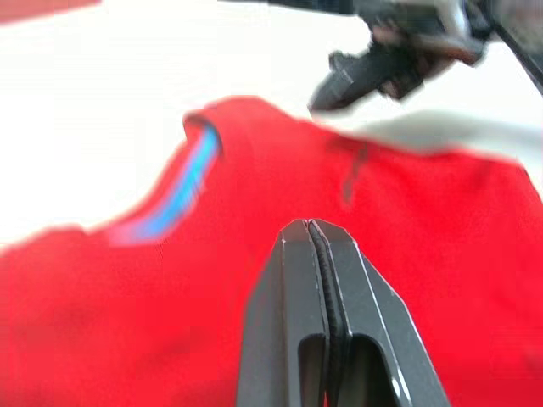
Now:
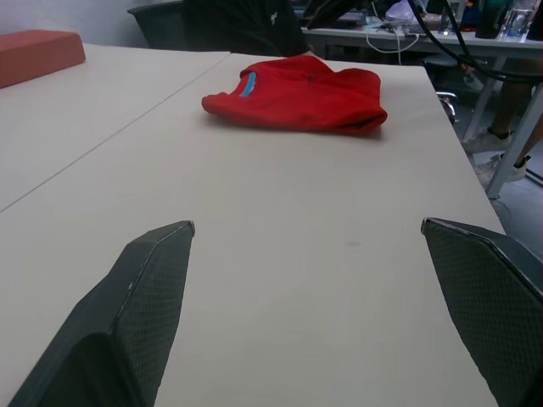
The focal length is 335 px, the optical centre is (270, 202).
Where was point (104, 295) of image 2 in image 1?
on the gripper
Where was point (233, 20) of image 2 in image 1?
out of view
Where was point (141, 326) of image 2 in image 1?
on the gripper
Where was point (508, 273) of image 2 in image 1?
on the gripper
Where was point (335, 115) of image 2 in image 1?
hidden
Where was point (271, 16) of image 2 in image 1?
out of view
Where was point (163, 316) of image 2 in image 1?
on the gripper
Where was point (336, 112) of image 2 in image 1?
hidden
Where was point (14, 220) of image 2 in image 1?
out of view
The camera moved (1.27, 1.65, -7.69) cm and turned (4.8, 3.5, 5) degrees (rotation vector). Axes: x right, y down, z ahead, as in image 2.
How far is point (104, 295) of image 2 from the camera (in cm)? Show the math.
Match in image 1: it moves with the camera, so can't triangulate
Depth by eye: about 6.1 cm
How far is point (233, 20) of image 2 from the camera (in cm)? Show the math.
Match in image 1: out of view, so can't triangulate
Depth by eye: about 94.7 cm
